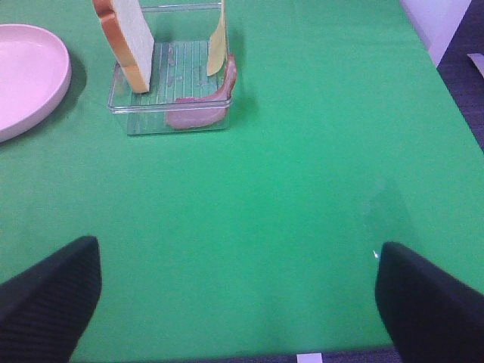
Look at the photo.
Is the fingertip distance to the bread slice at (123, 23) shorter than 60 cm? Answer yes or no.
yes
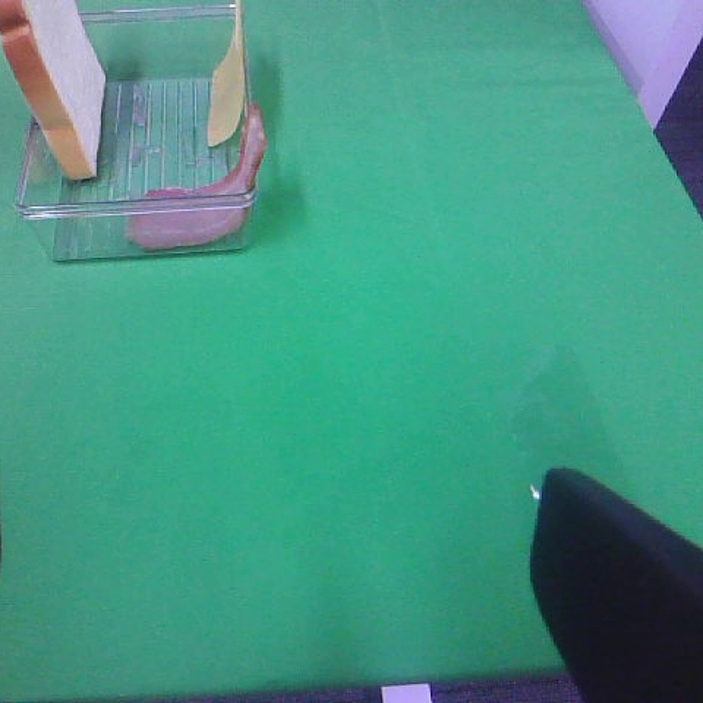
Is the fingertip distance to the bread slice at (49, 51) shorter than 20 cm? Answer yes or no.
no
